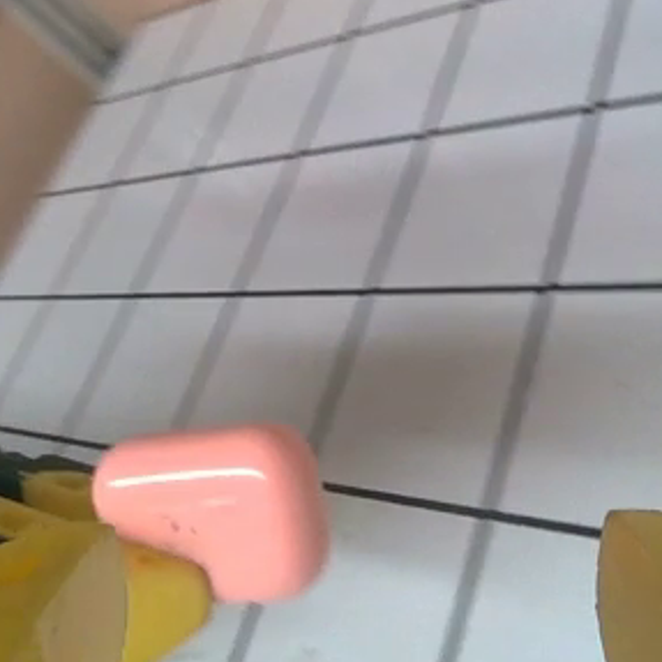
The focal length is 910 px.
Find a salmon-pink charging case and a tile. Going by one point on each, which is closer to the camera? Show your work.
Salmon-pink charging case: pixel (227, 499), depth ≈ 21.6 cm
Tile: pixel (647, 407), depth ≈ 33.3 cm
Compare the depths: 21.6 < 33.3
Closer: salmon-pink charging case
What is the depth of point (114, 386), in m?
0.55
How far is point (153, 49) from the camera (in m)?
0.81
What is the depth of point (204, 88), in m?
0.70
